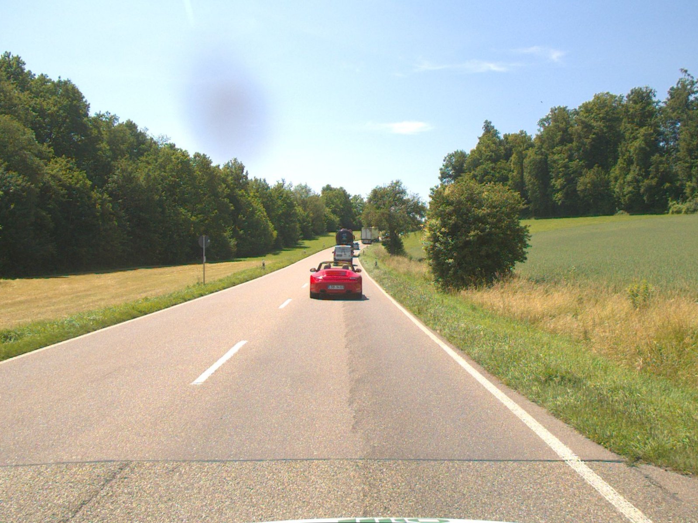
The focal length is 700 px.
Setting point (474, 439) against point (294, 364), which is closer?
point (474, 439)

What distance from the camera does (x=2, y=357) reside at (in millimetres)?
11338

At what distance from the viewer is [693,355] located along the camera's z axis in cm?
1233

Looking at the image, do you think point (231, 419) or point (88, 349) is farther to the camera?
point (88, 349)

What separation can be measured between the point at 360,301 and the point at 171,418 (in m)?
16.8

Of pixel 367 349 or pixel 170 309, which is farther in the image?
pixel 170 309

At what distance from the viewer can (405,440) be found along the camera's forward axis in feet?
19.3

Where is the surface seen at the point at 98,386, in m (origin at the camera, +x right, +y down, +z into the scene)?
(-3.08, 1.46, 8.69)

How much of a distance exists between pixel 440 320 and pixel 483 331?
2455mm

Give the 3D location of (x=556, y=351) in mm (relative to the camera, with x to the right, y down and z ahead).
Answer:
(3399, 1415, 11518)

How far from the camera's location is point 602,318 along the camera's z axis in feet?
56.6

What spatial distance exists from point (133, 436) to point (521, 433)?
3368mm

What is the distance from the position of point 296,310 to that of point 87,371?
980cm

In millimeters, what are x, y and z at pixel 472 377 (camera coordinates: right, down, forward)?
(1598, 1431, 9123)

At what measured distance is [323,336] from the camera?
1362 centimetres

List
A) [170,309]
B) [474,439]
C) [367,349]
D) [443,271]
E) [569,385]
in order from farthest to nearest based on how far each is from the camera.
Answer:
[443,271] > [170,309] > [367,349] > [569,385] > [474,439]

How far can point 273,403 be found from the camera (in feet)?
24.3

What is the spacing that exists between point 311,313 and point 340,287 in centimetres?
482

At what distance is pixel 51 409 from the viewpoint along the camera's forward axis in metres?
7.39

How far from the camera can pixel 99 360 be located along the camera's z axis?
10925 millimetres

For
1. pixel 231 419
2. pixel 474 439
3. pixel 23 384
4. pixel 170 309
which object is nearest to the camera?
pixel 474 439

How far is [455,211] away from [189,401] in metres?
27.9

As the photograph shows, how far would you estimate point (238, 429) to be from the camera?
6368mm
